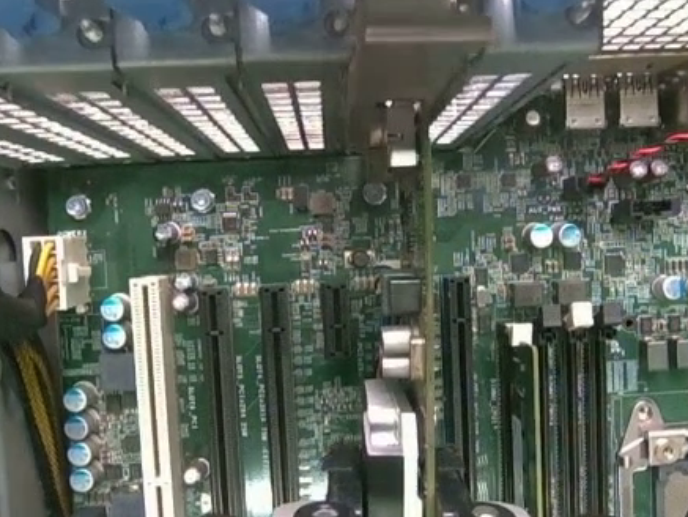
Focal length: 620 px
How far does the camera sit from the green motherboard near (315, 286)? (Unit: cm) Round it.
21 centimetres.
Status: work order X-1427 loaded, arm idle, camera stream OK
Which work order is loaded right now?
The loaded work order is X-1427.
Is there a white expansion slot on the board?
Yes, there's a long white slot on the left side of the board.
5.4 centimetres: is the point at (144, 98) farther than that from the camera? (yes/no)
Yes.
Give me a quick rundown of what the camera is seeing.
It's a close view inside a computer chassis, with a green circuit board covered in slots, capacitors and small chips. A metal panel with perforated slot covers runs along the top, and a card seen edge-on stands upright near the middle. A white power connector with yellow and black wires is plugged in on the left.
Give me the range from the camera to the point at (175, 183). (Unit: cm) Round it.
21 centimetres.
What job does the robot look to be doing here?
It looks like it's working on or inspecting a card fitted inside an open computer.
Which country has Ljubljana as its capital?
Slovenia
